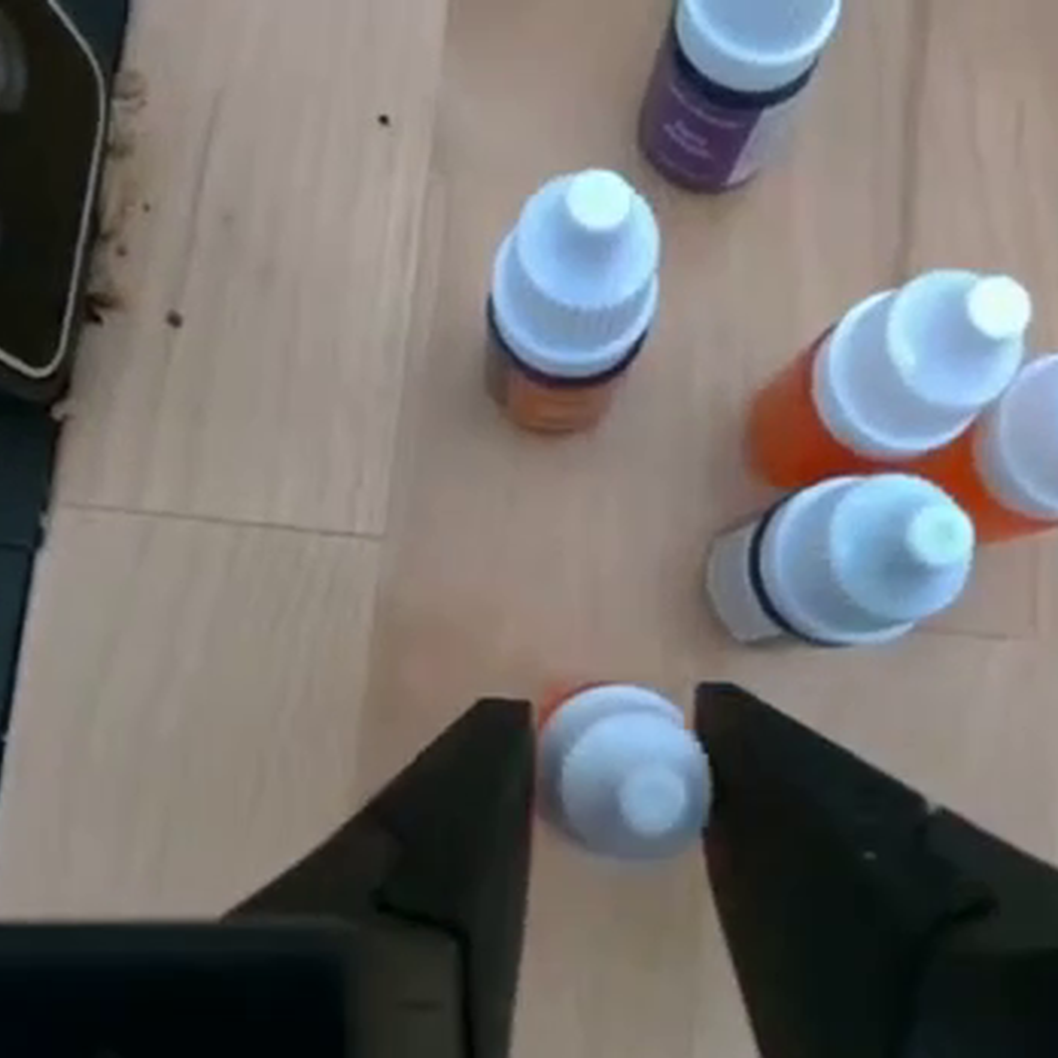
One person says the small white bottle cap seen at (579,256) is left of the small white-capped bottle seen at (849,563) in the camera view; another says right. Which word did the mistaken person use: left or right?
right
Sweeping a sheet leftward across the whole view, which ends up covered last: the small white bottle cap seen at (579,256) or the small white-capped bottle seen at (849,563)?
the small white bottle cap
